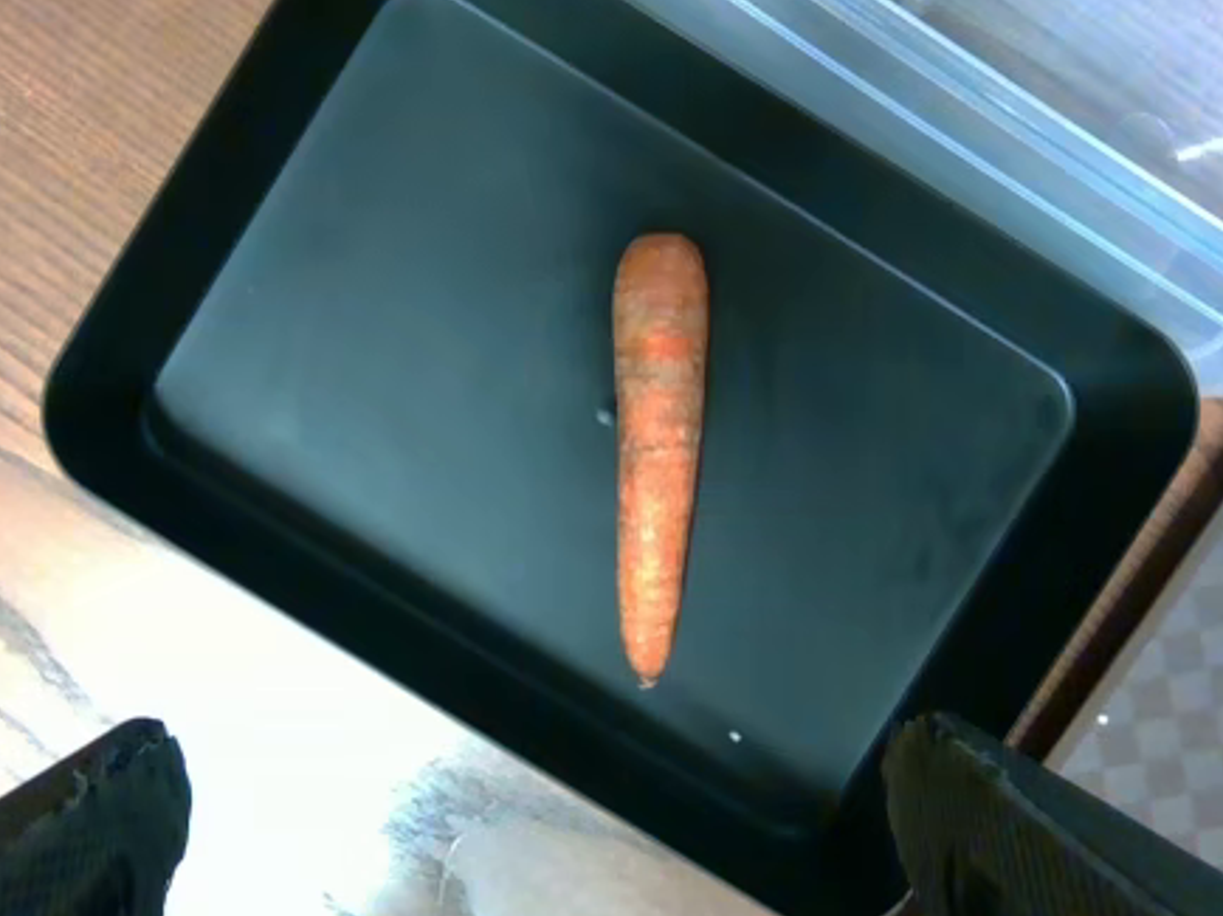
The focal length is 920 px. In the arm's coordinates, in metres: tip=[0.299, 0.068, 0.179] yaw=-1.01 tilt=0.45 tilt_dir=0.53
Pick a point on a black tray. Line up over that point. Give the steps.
Black tray: at (333, 381)
Spot straight below the gripper: (516, 548)
Offset right in the picture ≈ -0.056 m
Offset up in the picture ≈ 0.050 m
Picture right, in the arm's axes = (cos(yaw), sin(yaw)) = (cos(-1.01), sin(-1.01)) = (0.532, -0.847)
Picture up, in the arm's axes = (-sin(yaw), cos(yaw)) = (0.847, 0.532)
Move = offset right × picture right + offset up × picture up = -0.056 × (0.532, -0.847) + 0.050 × (0.847, 0.532) = (0.013, 0.074) m
Goal = tip + move = (0.299, 0.068) + (0.013, 0.074) = (0.312, 0.142) m
Distance to move = √(0.013² + 0.074²) = 0.075 m
Already lined up (within 0.02 m)? 0.075 ≥ 0.02, so no
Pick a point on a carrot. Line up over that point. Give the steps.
Carrot: at (657, 294)
Spot straight below the gripper: (516, 548)
Offset right in the picture ≈ 0.038 m
Offset up in the picture ≈ 0.074 m
Picture right, in the arm's axes = (cos(yaw), sin(yaw)) = (cos(-1.01), sin(-1.01)) = (0.532, -0.847)
Picture up, in the arm's axes = (-sin(yaw), cos(yaw)) = (0.847, 0.532)
Move = offset right × picture right + offset up × picture up = 0.038 × (0.532, -0.847) + 0.074 × (0.847, 0.532) = (0.083, 0.007) m
Goal = tip + move = (0.299, 0.068) + (0.083, 0.007) = (0.382, 0.075) m
Distance to move = √(0.083² + 0.007²) = 0.083 m
Already lined up (within 0.02 m)? 0.083 ≥ 0.02, so no
